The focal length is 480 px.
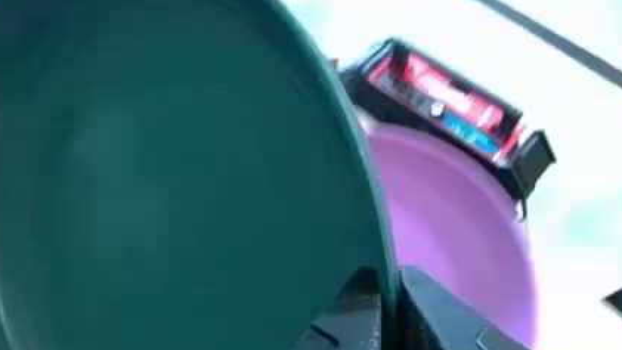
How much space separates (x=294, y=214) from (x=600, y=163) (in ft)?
5.360

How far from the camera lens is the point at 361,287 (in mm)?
90

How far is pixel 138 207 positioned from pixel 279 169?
0.063m

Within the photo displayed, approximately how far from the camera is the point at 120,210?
0.175m

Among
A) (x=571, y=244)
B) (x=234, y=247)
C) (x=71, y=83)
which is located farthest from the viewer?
(x=571, y=244)

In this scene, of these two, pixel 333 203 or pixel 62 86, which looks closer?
pixel 333 203

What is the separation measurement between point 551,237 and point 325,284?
1.419m

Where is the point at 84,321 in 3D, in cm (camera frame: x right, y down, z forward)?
(-8.5, 5.5, 18.2)

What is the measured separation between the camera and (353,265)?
0.120 meters

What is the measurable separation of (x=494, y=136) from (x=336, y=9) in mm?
1056

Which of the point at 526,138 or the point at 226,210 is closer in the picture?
the point at 226,210

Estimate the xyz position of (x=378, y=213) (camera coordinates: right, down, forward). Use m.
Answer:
(0.014, 0.008, 0.098)

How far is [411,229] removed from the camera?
26.6 centimetres

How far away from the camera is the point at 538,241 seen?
1.344 meters

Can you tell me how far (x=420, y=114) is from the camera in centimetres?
110.6

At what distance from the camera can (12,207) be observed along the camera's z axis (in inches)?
7.67

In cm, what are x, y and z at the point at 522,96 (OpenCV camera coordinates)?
(73.5, -27.2, 163.2)

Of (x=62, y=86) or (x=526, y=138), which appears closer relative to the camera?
(x=62, y=86)

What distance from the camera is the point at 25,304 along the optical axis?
0.192 m

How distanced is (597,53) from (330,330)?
2.010 m

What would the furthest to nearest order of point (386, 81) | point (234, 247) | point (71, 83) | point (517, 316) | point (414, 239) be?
point (386, 81)
point (414, 239)
point (517, 316)
point (71, 83)
point (234, 247)

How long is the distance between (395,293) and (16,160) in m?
0.168

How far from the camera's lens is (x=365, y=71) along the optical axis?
1168 mm
